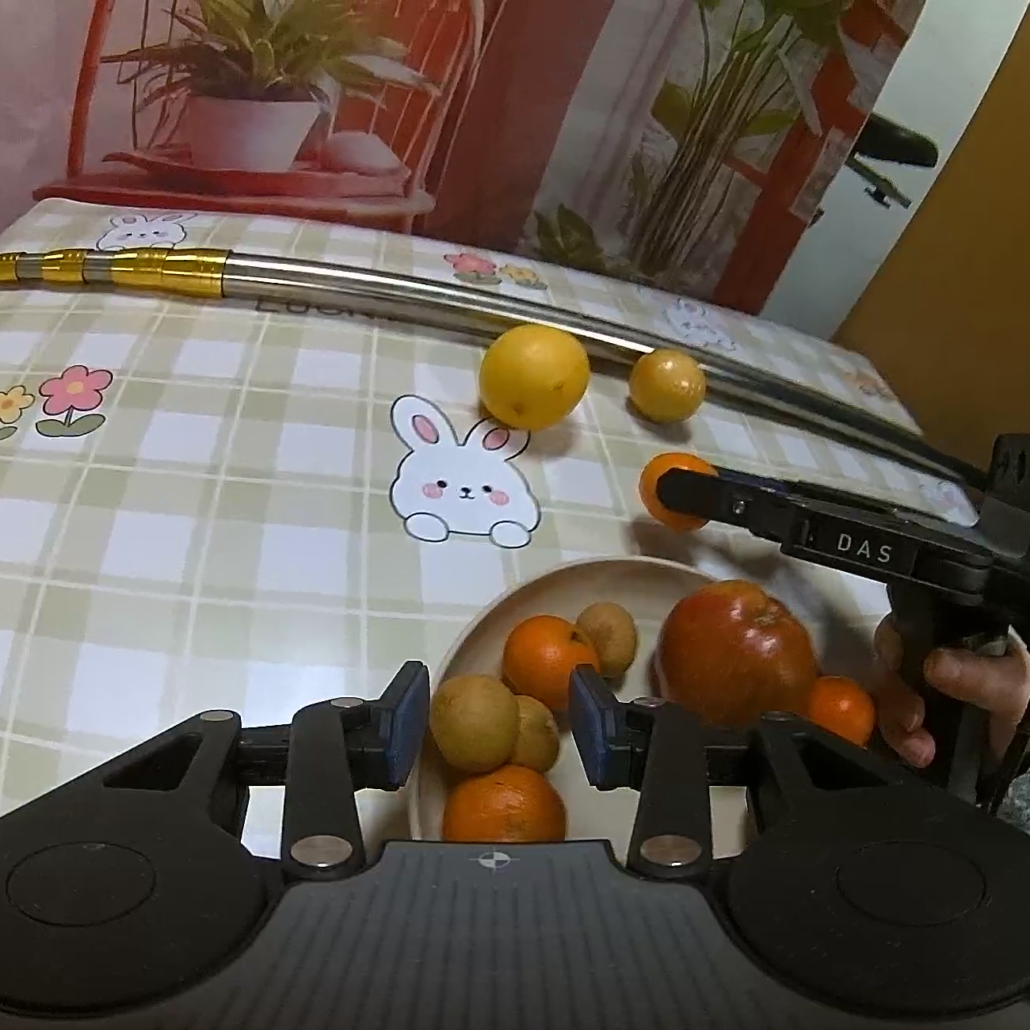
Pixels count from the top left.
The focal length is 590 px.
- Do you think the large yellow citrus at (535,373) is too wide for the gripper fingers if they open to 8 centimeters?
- No.
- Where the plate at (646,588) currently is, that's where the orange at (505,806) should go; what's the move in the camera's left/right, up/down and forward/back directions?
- Right: 5.9 centimeters, up: 5.0 centimeters, forward: 9.2 centimeters.
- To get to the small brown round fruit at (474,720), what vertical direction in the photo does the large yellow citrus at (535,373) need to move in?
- Down.
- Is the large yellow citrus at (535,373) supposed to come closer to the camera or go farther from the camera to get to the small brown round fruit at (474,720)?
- Closer.
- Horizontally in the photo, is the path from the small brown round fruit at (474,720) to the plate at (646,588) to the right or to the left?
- Right.
